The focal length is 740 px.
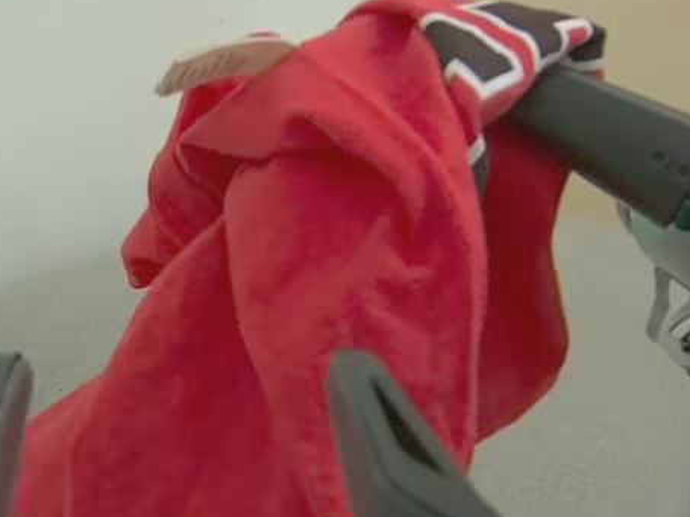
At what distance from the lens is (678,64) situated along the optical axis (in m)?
1.344

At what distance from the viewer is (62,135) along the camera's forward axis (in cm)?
76.0

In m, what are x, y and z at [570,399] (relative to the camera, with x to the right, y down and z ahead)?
(0.177, 0.115, 0.648)

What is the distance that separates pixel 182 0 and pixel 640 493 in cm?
67.9

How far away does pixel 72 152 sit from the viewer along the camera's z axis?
0.782 m

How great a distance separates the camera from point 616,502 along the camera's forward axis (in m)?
0.558

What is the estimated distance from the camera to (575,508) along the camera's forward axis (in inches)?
20.56

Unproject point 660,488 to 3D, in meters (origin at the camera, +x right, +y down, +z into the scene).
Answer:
(0.230, 0.173, 0.607)

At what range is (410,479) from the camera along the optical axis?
83 mm

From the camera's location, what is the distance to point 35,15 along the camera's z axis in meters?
0.669

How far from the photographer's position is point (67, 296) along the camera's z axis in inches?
23.06

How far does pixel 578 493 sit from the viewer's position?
0.540m

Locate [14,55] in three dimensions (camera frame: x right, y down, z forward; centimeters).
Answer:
(-30.7, -19.5, 66.3)
